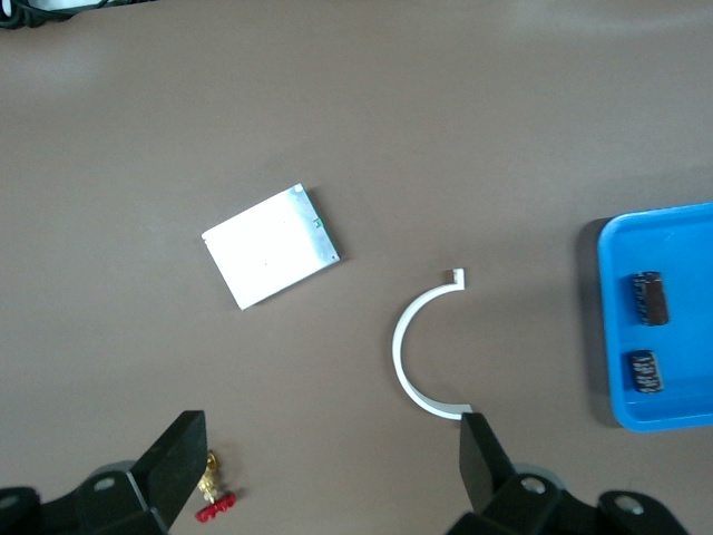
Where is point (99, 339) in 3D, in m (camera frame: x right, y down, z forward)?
(-0.329, 0.085, 0.541)

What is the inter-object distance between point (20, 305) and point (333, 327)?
39.5cm

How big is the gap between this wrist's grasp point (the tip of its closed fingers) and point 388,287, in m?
0.375

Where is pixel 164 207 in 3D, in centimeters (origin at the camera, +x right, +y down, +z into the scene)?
(-24.1, -7.9, 52.9)

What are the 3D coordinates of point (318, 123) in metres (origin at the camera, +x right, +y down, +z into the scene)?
(-0.051, -0.180, 0.521)

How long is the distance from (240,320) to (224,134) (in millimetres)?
229

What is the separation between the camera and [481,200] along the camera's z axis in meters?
0.526

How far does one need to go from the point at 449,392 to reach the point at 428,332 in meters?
0.082

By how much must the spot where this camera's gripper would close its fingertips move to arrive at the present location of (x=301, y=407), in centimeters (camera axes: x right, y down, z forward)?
(-6.4, 10.9, 38.2)

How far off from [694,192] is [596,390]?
272mm

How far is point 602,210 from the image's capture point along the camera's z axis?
52.6cm

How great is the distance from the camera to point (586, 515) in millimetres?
100

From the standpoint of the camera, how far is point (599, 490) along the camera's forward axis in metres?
0.551

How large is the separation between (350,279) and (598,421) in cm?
36.4

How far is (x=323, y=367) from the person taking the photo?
0.542m

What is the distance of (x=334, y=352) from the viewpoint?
541 millimetres

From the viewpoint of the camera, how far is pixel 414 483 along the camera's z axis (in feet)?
1.812

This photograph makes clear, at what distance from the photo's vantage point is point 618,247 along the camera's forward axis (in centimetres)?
52.7

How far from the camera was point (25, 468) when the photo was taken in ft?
1.818

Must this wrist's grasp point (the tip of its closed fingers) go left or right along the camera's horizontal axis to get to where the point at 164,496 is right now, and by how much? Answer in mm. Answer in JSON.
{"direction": "left", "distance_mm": 45}

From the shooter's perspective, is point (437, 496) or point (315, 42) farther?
point (437, 496)

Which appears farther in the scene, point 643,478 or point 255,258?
point 643,478

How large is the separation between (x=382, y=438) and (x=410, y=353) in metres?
0.115

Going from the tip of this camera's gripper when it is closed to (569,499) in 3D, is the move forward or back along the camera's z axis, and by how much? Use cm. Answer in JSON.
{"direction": "back", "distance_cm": 5.8}
